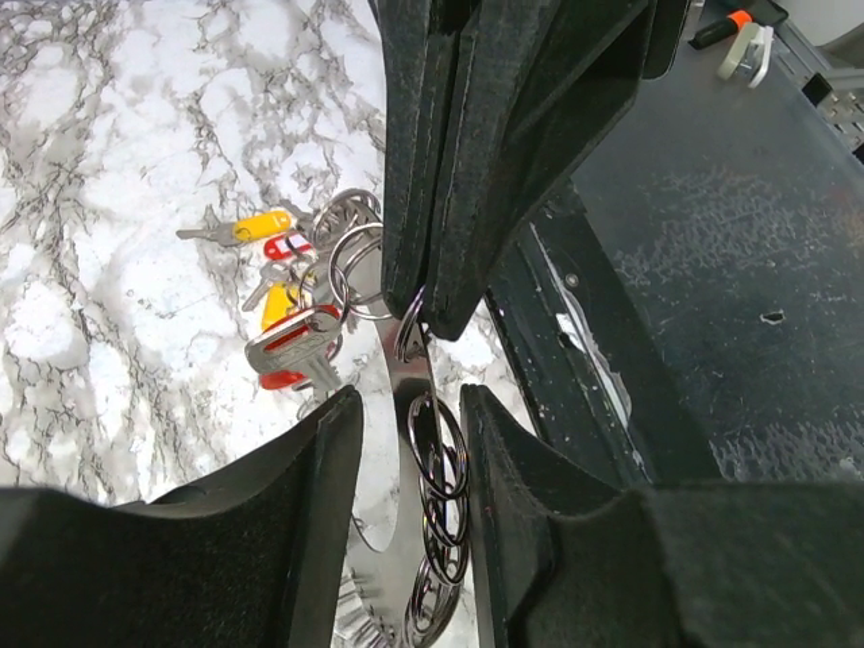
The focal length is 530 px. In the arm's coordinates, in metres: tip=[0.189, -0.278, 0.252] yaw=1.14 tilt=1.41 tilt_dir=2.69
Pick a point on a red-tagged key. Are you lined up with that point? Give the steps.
Red-tagged key: pixel (277, 250)
Going straight down, the gripper lands at: (411, 397)
Offset right in the picture ~ -0.097 m
Offset up in the picture ~ 0.222 m
Picture right, in the arm's axes = (cos(yaw), sin(yaw)) = (cos(1.14), sin(1.14)) = (0.418, 0.909)
Picture up, in the arm's axes = (-sin(yaw), cos(yaw)) = (-0.909, 0.418)
Move = offset right * picture right + offset up * picture up = -0.097 * (0.418, 0.909) + 0.222 * (-0.909, 0.418) = (-0.242, 0.005) m
Target = tip + move = (0.189, -0.278) + (-0.242, 0.005) = (-0.053, -0.273) m
Length of the move = sqrt((-0.242)**2 + 0.005**2) = 0.242 m
Lined up (within 0.02 m)? 0.242 >= 0.02, so no
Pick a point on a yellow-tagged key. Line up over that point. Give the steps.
Yellow-tagged key: pixel (257, 228)
Going straight down, the gripper lands at: (411, 397)
Offset right in the picture ~ -0.117 m
Offset up in the picture ~ 0.242 m
Picture right, in the arm's axes = (cos(yaw), sin(yaw)) = (cos(1.14), sin(1.14)) = (0.418, 0.909)
Picture up, in the arm's axes = (-sin(yaw), cos(yaw)) = (-0.909, 0.418)
Move = offset right * picture right + offset up * picture up = -0.117 * (0.418, 0.909) + 0.242 * (-0.909, 0.418) = (-0.269, -0.005) m
Target = tip + move = (0.189, -0.278) + (-0.269, -0.005) = (-0.080, -0.283) m
Length of the move = sqrt((-0.269)**2 + (-0.005)**2) = 0.269 m
Lined up to begin with (within 0.02 m)? 0.269 >= 0.02, so no
